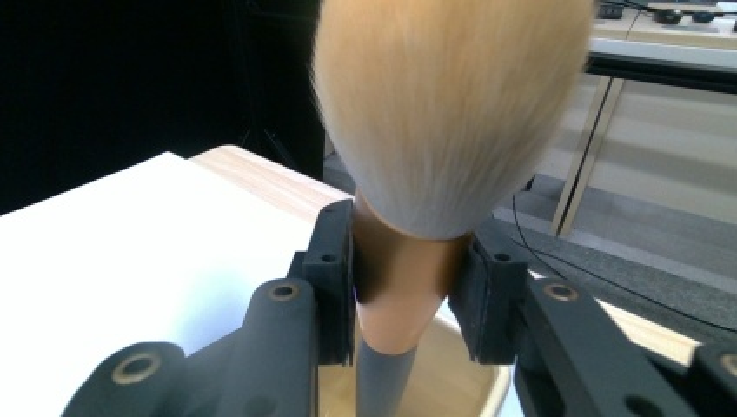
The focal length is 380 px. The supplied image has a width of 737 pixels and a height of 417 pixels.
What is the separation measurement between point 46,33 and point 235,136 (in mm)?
645

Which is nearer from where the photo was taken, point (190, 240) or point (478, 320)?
point (478, 320)

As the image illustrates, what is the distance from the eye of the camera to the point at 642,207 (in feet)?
5.046

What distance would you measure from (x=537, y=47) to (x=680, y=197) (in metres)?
1.445

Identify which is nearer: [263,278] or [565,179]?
[263,278]

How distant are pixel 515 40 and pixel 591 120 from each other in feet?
4.388

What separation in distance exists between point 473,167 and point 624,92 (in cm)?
129.9

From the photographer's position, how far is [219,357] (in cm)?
6.3

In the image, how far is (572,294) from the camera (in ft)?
0.225

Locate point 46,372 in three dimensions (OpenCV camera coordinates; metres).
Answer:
(-0.235, 0.120, 0.274)

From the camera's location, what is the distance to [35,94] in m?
1.008

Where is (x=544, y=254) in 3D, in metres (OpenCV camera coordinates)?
(0.663, 0.175, 1.410)

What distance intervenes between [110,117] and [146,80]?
0.161 metres

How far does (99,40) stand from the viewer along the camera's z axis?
3.536ft

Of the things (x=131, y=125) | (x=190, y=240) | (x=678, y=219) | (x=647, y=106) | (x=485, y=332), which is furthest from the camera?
(x=678, y=219)

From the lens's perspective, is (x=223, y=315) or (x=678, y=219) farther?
(x=678, y=219)

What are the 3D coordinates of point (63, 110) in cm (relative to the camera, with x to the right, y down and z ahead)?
(-86.1, -27.6, 106.0)

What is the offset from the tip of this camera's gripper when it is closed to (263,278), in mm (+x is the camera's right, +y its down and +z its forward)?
(-106, 60, 238)

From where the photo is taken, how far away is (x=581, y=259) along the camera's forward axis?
1.385 meters

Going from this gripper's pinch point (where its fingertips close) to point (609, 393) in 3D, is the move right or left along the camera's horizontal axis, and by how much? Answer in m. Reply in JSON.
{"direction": "right", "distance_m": 0.021}

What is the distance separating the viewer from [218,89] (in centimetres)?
142.0

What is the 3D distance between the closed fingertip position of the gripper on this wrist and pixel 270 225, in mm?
327

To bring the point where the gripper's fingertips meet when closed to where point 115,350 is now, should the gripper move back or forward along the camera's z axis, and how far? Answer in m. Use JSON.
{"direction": "forward", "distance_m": 0.176}

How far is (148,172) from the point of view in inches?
20.44

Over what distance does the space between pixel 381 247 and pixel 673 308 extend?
151.7 centimetres

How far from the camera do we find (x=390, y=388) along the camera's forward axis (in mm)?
142

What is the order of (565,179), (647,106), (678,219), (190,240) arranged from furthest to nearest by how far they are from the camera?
(678,219) > (565,179) > (647,106) > (190,240)
